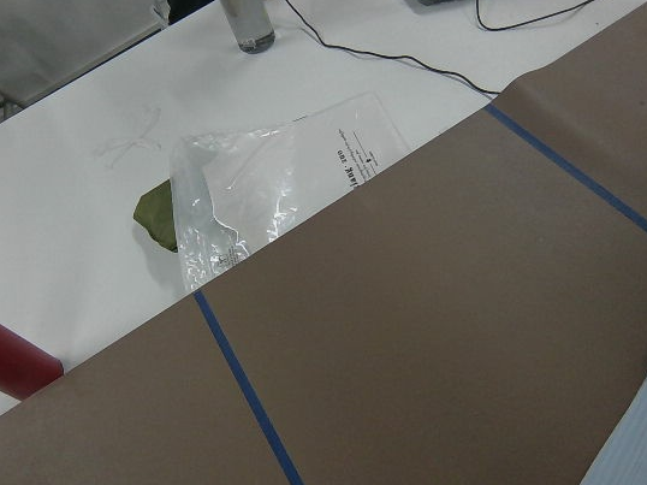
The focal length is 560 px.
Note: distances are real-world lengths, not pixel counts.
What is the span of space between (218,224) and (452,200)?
314 mm

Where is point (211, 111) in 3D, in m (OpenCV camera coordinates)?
(-0.189, -0.221, 0.946)

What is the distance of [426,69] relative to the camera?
2.885ft

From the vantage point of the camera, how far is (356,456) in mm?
475

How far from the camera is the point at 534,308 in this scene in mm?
511

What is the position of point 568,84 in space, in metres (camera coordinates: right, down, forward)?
(0.284, -0.183, 0.650)

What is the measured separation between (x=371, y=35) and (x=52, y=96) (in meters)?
0.62

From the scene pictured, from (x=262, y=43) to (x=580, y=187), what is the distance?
63.8 cm

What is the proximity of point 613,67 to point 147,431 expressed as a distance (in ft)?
2.12

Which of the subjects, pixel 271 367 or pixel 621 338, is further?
pixel 271 367

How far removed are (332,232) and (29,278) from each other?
0.50 metres

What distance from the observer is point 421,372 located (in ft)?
1.65

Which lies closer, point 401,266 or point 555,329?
point 555,329

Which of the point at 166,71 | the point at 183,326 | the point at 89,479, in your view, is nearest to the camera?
the point at 89,479

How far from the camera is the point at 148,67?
106.3cm

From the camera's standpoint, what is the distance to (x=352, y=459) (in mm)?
475

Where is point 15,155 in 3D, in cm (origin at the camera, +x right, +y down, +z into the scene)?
(-55.3, -15.5, 100.5)

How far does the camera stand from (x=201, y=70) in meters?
1.02

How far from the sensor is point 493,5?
3.035ft

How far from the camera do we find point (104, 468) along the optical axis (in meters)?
0.52

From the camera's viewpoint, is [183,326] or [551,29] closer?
[183,326]

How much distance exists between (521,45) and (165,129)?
58.8cm

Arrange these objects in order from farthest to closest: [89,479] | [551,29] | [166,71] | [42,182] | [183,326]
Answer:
[166,71] > [42,182] > [551,29] > [183,326] > [89,479]
